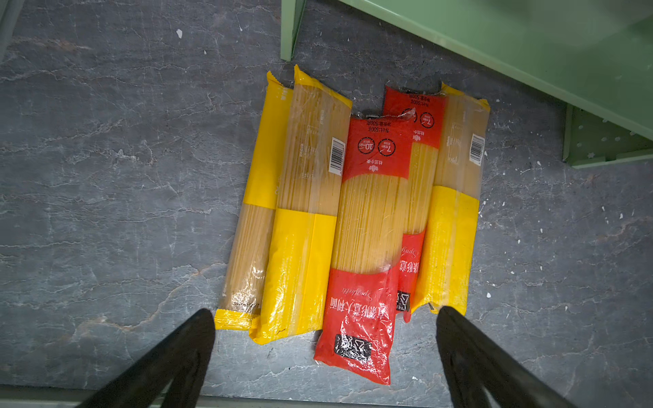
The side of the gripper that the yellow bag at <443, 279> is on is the right.
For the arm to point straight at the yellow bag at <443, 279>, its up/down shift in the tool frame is 12.6 cm down.
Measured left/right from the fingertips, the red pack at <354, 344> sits 3.2 cm right.
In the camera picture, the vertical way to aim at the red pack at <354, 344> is down.
